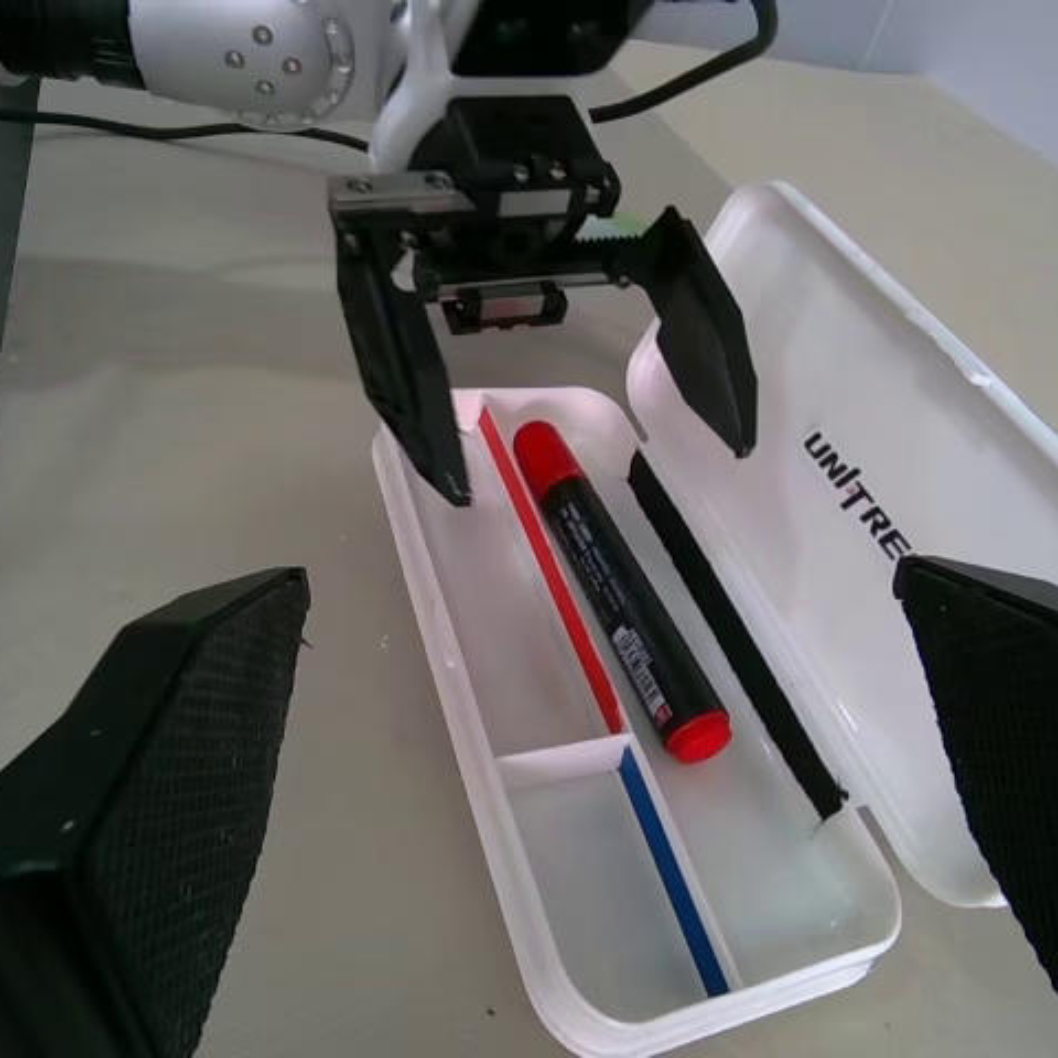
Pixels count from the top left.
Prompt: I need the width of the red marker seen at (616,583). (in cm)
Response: 1.7 cm

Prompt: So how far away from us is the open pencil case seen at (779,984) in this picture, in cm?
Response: 17.5 cm

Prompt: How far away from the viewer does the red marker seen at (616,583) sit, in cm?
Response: 24.5 cm

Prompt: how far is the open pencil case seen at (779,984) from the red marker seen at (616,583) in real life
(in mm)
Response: 108 mm

